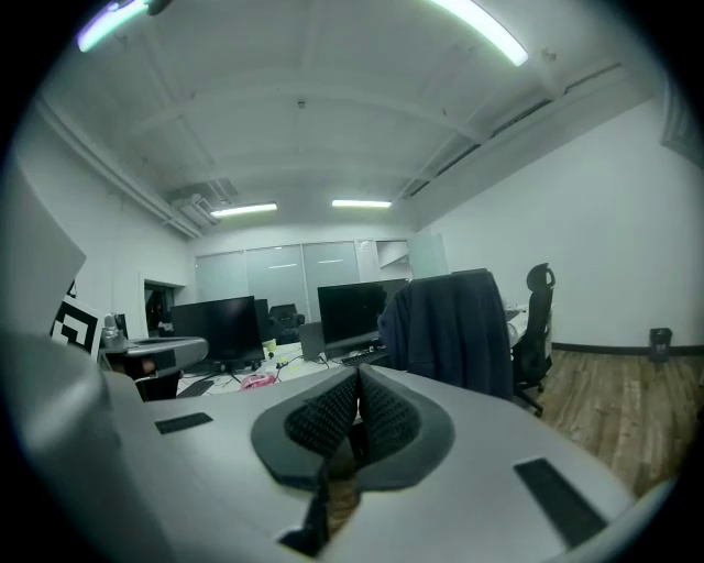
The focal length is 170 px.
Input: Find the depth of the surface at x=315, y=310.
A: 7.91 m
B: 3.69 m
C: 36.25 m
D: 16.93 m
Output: B
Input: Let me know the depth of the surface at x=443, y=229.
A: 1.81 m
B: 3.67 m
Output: B
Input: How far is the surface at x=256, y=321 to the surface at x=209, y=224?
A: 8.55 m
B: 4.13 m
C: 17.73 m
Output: B
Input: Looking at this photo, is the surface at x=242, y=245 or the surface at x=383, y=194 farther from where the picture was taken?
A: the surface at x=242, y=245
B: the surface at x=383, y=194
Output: B
